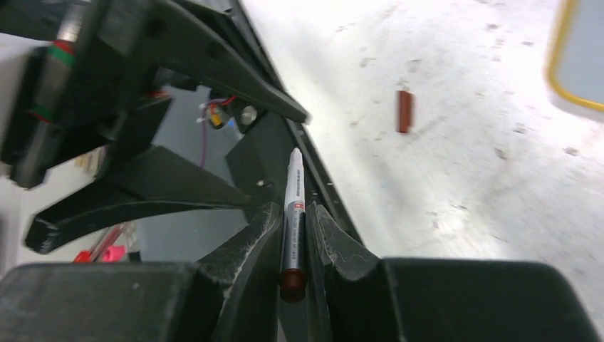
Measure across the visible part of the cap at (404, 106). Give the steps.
Real size ≈ 4.3 cm
Opposite edges: (404, 133), (405, 90)
Size in the image = √((405 - 404)² + (133 - 90)²) = 43 px
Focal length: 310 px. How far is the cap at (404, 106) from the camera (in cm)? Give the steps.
Distance = focal length × real size / size in the image = 310 × 4.3 / 43 = 31.0 cm
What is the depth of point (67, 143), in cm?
14.8
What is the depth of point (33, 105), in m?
0.110
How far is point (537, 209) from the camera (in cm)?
23.6
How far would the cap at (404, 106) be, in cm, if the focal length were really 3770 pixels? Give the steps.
Distance = focal length × real size / size in the image = 3770 × 4.3 / 43 = 377.0 cm
